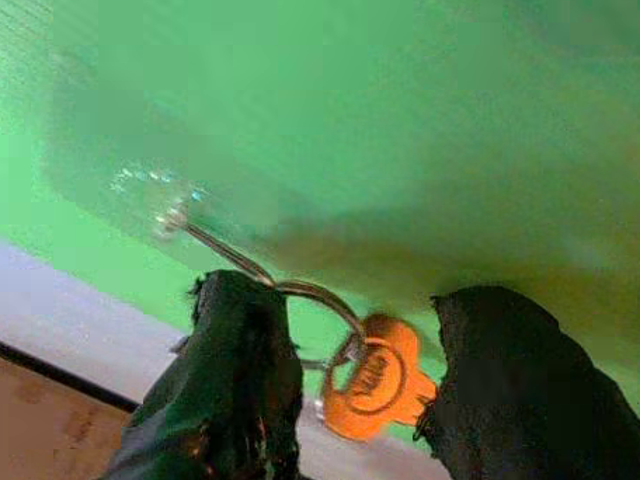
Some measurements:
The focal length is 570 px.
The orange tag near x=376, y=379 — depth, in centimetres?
about 10.6 centimetres
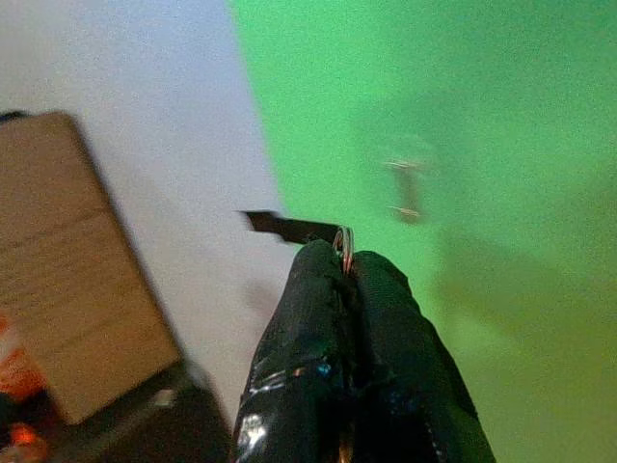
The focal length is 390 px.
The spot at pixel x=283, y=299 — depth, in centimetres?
about 7.2 centimetres
